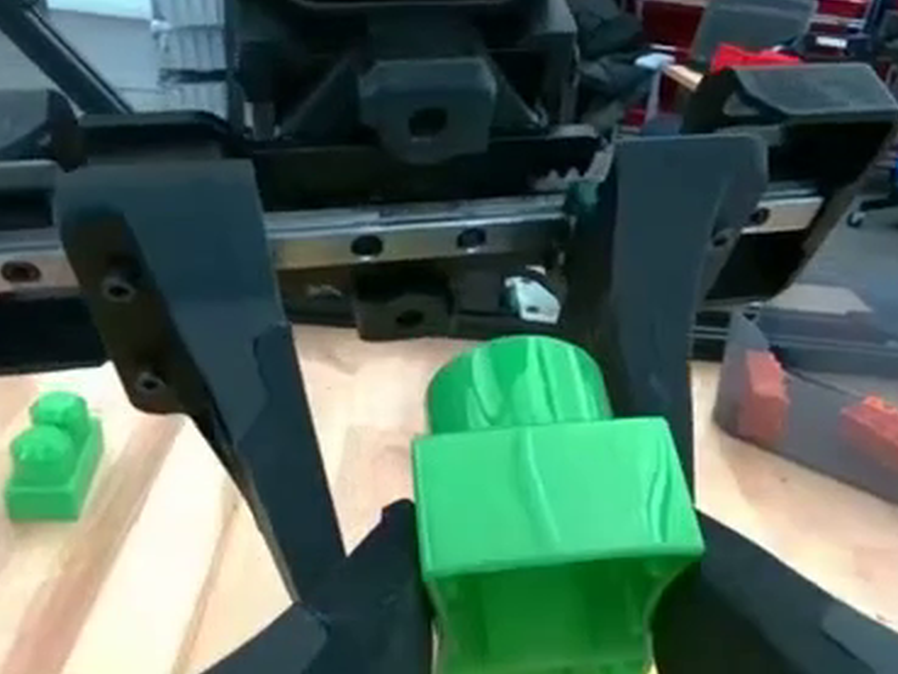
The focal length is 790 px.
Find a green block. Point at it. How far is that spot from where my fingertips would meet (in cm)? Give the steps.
Where the fingertips would meet: pixel (527, 535), depth: about 10.9 cm
Green block: pixel (54, 448), depth: about 35.8 cm
Forward = object depth - fingertip depth = 35.8 - 10.9 = 24.9 cm
Right of the fingertips: about -19.2 cm
Down from the fingertips: about 0.3 cm
Straight-line distance = sqrt(forward^2 + right^2 + down^2) = sqrt(24.9^2 + (-19.2)^2 + 0.3^2) = 31.4 cm
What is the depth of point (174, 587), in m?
0.336
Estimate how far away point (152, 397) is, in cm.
13.7
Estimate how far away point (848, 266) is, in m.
2.855
